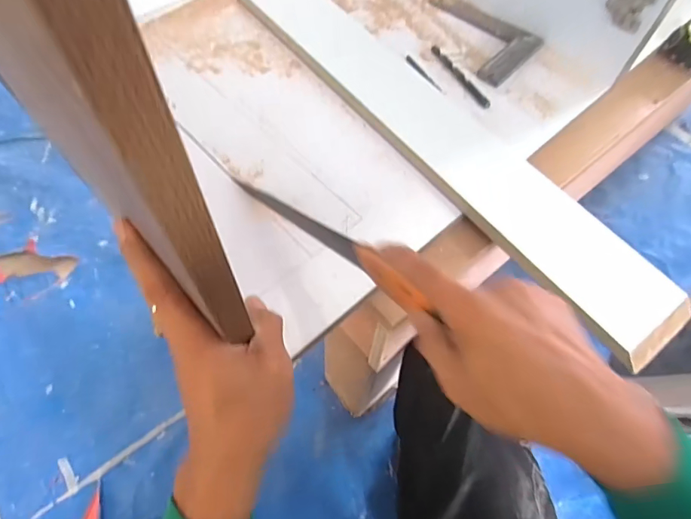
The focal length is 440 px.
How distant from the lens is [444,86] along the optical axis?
58.8 centimetres

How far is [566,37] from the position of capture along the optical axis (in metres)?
0.938

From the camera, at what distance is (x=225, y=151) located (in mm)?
523

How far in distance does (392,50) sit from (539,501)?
588 millimetres

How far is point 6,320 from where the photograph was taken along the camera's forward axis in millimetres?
1091

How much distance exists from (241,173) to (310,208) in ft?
0.304

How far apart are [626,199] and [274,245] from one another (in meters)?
1.264

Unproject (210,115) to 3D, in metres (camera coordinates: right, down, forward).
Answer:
(-0.170, -0.180, 0.553)

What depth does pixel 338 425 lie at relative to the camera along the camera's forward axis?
96.8cm

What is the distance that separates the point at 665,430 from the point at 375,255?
0.210 metres

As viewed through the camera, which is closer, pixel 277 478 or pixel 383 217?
pixel 383 217

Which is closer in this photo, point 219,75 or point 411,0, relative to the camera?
point 219,75

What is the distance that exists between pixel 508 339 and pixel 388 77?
17.05 inches

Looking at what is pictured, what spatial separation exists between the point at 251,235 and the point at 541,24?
0.866m

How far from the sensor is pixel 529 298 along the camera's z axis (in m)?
0.278

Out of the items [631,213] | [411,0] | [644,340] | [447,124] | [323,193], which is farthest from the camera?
[631,213]

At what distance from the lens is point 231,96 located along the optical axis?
571 millimetres

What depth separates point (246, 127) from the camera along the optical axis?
545mm

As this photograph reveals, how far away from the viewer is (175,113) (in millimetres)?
549

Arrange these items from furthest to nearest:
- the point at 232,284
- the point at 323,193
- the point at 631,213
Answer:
1. the point at 631,213
2. the point at 323,193
3. the point at 232,284

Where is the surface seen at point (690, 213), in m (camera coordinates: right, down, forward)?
(0.988, -0.132, 1.280)

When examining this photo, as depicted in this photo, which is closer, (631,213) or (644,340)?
(644,340)

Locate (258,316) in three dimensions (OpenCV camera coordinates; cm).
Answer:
(-6.1, 4.0, 30.9)
